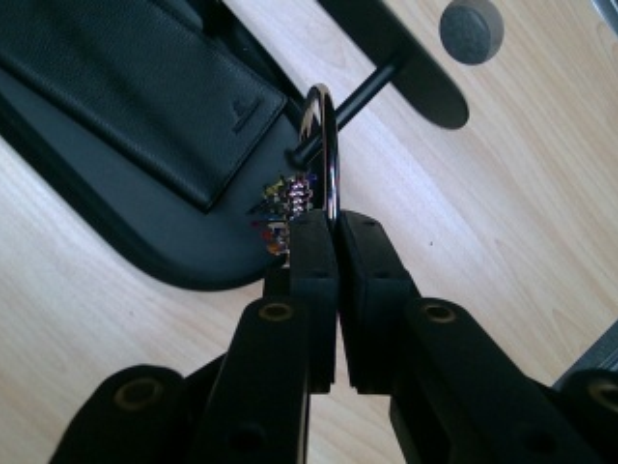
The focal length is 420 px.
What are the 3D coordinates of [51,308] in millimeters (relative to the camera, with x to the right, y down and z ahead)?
(-178, 53, 283)

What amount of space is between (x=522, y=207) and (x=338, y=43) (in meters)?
0.185

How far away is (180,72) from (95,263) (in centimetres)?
14.1

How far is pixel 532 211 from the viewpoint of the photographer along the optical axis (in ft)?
1.073

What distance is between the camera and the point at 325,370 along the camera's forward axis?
0.083 meters

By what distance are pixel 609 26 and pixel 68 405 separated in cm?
48.6

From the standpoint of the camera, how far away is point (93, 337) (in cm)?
28.8

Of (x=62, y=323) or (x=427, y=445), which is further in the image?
(x=62, y=323)

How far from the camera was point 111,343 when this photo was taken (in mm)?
290

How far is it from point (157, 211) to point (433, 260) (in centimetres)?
20.4

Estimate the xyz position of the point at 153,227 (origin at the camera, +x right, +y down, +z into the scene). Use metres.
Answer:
(-0.107, -0.003, 0.285)

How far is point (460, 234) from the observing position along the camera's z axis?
12.61 inches

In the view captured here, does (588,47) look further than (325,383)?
Yes

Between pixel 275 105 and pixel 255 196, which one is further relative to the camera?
pixel 255 196

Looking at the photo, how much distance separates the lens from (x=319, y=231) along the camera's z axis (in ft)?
0.337

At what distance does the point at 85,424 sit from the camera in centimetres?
5.0

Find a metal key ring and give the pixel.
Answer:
[327, 153]

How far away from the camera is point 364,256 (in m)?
0.088
